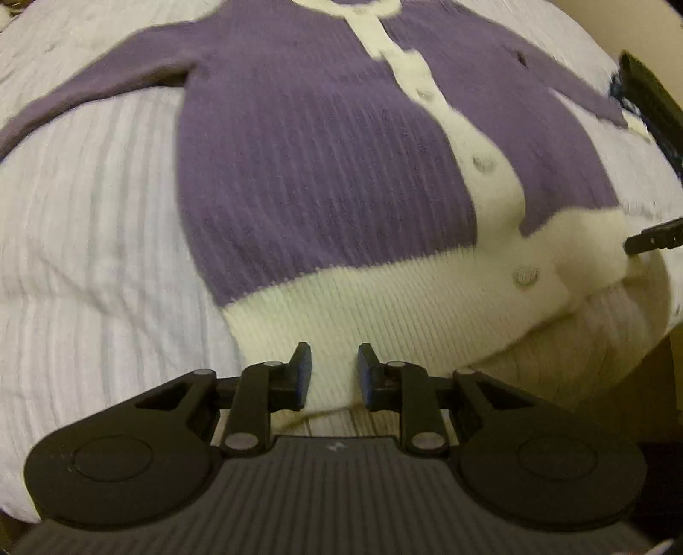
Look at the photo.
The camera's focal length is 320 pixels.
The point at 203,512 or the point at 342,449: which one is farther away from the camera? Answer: Probably the point at 342,449.
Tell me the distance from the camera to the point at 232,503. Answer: Somewhere near 1.7 in.
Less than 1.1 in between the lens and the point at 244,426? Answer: no
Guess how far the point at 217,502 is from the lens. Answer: I'd say 1.6 in.
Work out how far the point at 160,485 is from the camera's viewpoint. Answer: That's 1.7 in.
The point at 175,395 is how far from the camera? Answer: Looks like 3.2 in.
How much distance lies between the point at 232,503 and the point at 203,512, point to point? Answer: 0.2 in or so.
